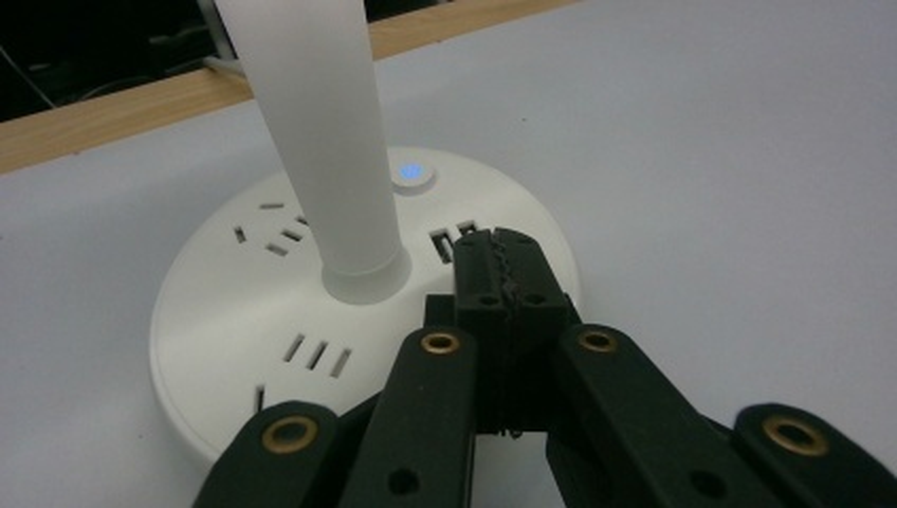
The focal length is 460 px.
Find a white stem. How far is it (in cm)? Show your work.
Position in the image: (322, 138)
Edge pixels: (276, 145), (380, 102)
Size in the image = √((380 - 276)² + (145 - 102)²) = 113 px
Actual size ≈ 2.1 cm
Depth = focal length · actual size / size in the image = 460 · 2.1 / 113 = 8.5 cm
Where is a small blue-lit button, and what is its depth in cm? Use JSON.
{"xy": [411, 172], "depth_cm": 14.8}
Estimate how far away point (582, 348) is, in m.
0.067
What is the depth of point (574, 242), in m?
0.169
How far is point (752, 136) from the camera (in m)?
0.209
